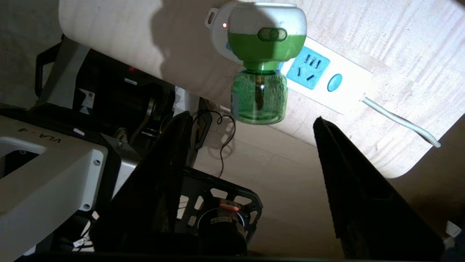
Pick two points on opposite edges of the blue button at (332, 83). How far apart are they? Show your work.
Real size ≈ 2.0 cm
Opposite edges: (327, 89), (341, 75)
Size in pixels = √((341 - 327)² + (89 - 75)²) = 20 px
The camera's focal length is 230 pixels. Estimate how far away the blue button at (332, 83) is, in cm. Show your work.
Distance = focal length · real size / size in pixels = 230 · 2.0 / 20 = 23.0 cm
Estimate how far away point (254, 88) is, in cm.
17.1
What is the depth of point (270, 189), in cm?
139.7
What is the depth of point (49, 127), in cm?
42.2
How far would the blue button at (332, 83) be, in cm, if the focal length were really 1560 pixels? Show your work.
Distance = focal length · real size / size in pixels = 1560 · 2.0 / 20 = 156.0 cm
